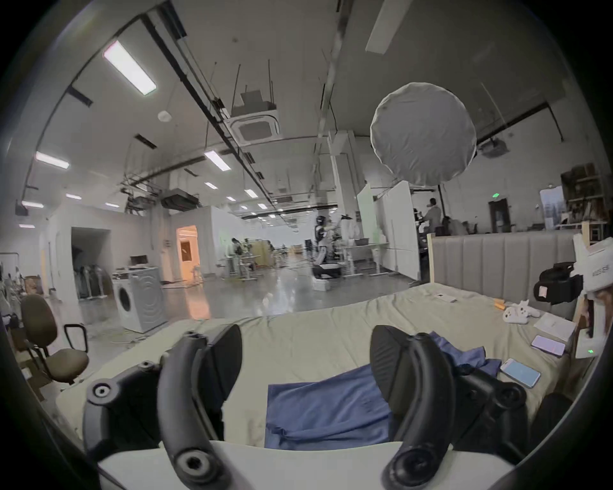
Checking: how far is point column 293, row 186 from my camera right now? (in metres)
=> 8.186 metres
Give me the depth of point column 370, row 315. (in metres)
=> 0.912 metres
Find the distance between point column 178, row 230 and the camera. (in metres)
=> 6.537 metres
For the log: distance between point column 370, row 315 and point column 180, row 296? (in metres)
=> 5.026 metres
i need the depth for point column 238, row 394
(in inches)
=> 16.0 inches
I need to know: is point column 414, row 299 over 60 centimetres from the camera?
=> Yes
